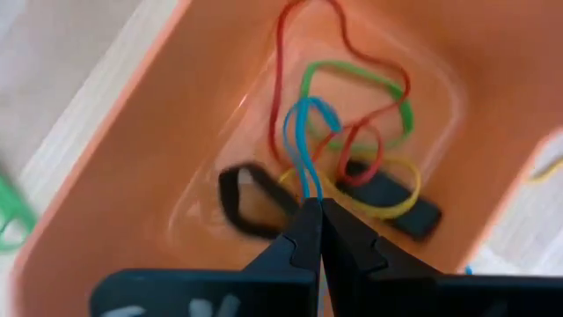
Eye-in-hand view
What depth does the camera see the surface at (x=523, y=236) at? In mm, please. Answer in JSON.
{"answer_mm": 173}
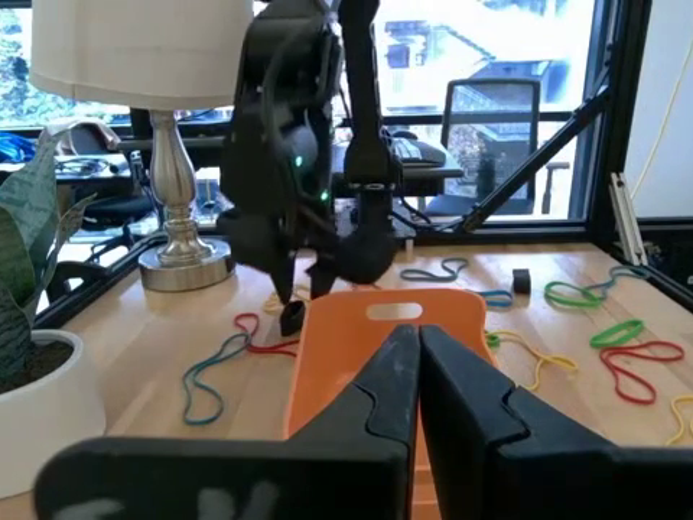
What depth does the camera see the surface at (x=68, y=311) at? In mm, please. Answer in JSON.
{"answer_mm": 557}
